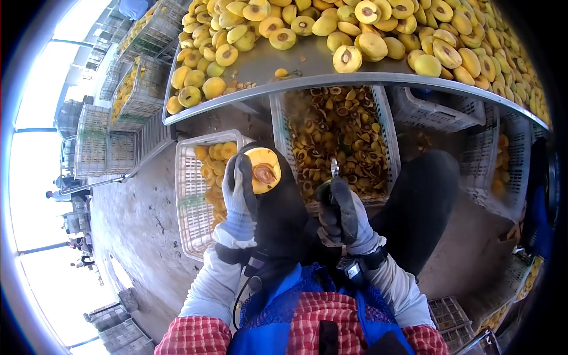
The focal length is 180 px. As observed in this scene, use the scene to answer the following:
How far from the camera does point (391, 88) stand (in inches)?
21.63

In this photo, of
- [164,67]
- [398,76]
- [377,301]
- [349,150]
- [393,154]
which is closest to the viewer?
[377,301]

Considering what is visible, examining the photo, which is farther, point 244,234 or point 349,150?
point 349,150

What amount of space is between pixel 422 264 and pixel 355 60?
44.6cm

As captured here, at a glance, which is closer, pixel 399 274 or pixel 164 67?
pixel 399 274

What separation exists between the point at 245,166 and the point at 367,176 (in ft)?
1.460

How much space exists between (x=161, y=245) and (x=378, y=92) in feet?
5.771

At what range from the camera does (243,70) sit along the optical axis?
1.429 ft

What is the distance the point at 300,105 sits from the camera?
59.4 centimetres

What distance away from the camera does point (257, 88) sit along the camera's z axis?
1.149 feet

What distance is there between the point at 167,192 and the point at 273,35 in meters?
1.240

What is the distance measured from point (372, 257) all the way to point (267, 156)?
243mm

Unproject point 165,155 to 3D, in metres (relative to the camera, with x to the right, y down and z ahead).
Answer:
(-0.894, -0.213, 1.171)

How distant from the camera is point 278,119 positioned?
1.781 ft

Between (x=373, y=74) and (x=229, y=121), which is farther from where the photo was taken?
(x=229, y=121)

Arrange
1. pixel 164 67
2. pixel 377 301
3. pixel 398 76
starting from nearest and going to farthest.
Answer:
pixel 377 301
pixel 398 76
pixel 164 67

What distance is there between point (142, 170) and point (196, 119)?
90.3 centimetres

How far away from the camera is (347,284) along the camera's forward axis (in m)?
0.282

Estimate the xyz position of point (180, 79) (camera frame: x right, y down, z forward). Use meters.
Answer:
(-0.314, -0.322, 0.427)

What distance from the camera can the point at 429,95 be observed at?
421 mm

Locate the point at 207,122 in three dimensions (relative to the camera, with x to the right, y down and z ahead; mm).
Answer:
(-442, -363, 964)

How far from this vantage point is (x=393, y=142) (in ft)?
1.370

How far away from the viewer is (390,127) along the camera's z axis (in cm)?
41.9
